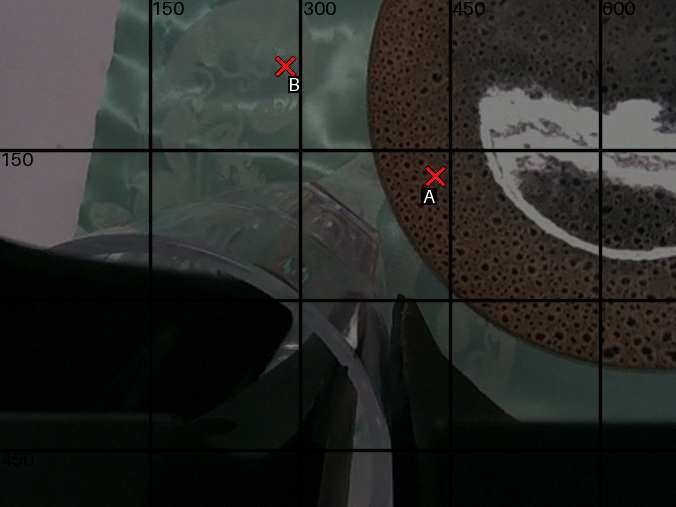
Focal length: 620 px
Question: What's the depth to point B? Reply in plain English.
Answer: From where the picture was taken, point B is about 315 millimetres away.

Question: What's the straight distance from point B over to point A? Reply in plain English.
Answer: The 3D distance between point B and point A comes to 98 millimetres.

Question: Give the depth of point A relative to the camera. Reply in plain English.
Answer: The distance between the lens and point A is 284 millimetres.

